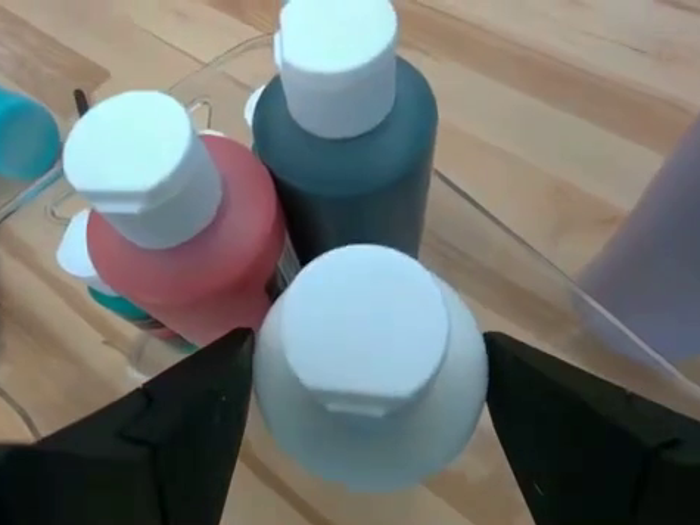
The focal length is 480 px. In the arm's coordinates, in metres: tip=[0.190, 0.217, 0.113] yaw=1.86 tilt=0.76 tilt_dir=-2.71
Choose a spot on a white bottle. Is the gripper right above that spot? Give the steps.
White bottle: pixel (370, 356)
Where the gripper would land: (368, 349)
Error right in the picture ≈ 0.002 m
Error up in the picture ≈ -0.008 m
Picture right, in the arm's axes = (cos(yaw), sin(yaw)) = (cos(1.86), sin(1.86)) = (-0.285, 0.958)
Picture up, in the arm's axes = (-sin(yaw), cos(yaw)) = (-0.958, -0.285)
Move = error right * picture right + error up * picture up = 0.002 * (-0.285, 0.958) + (-0.008) * (-0.958, -0.285) = (0.007, 0.004) m
Goal = tip + move = (0.190, 0.217) + (0.007, 0.004) = (0.197, 0.221) m
Length of the move = sqrt(0.007^2 + 0.004^2) = 0.008 m
Lined up (within 0.02 m)? 0.008 < 0.02, so yes
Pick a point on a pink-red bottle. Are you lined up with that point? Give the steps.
Pink-red bottle: pixel (186, 233)
Where the gripper would land: (368, 349)
Error right in the picture ≈ -0.039 m
Error up in the picture ≈ 0.024 m
Picture right, in the arm's axes = (cos(yaw), sin(yaw)) = (cos(1.86), sin(1.86)) = (-0.285, 0.958)
Picture up, in the arm's axes = (-sin(yaw), cos(yaw)) = (-0.958, -0.285)
Move = error right * picture right + error up * picture up = -0.039 * (-0.285, 0.958) + 0.024 * (-0.958, -0.285) = (-0.012, -0.044) m
Goal = tip + move = (0.190, 0.217) + (-0.012, -0.044) = (0.178, 0.173) m
Length of the move = sqrt((-0.012)^2 + (-0.044)^2) = 0.046 m
Lined up (within 0.02 m)? 0.046 >= 0.02, so no
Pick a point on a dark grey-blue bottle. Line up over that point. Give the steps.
Dark grey-blue bottle: pixel (344, 126)
Where the gripper would land: (368, 349)
Error right in the picture ≈ -0.004 m
Error up in the picture ≈ 0.051 m
Picture right, in the arm's axes = (cos(yaw), sin(yaw)) = (cos(1.86), sin(1.86)) = (-0.285, 0.958)
Picture up, in the arm's axes = (-sin(yaw), cos(yaw)) = (-0.958, -0.285)
Move = error right * picture right + error up * picture up = -0.004 * (-0.285, 0.958) + 0.051 * (-0.958, -0.285) = (-0.048, -0.018) m
Goal = tip + move = (0.190, 0.217) + (-0.048, -0.018) = (0.142, 0.199) m
Length of the move = sqrt((-0.048)^2 + (-0.018)^2) = 0.051 m
Lined up already (within 0.02 m)? 0.051 >= 0.02, so no
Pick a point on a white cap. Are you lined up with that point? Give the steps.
White cap: pixel (140, 170)
Where the gripper would land: (368, 349)
Error right in the picture ≈ -0.042 m
Error up in the picture ≈ 0.028 m
Picture right, in the arm's axes = (cos(yaw), sin(yaw)) = (cos(1.86), sin(1.86)) = (-0.285, 0.958)
Picture up, in the arm's axes = (-sin(yaw), cos(yaw)) = (-0.958, -0.285)
Move = error right * picture right + error up * picture up = -0.042 * (-0.285, 0.958) + 0.028 * (-0.958, -0.285) = (-0.015, -0.048) m
Goal = tip + move = (0.190, 0.217) + (-0.015, -0.048) = (0.175, 0.169) m
Length of the move = sqrt((-0.015)^2 + (-0.048)^2) = 0.050 m
Lined up (within 0.02 m)? 0.050 >= 0.02, so no
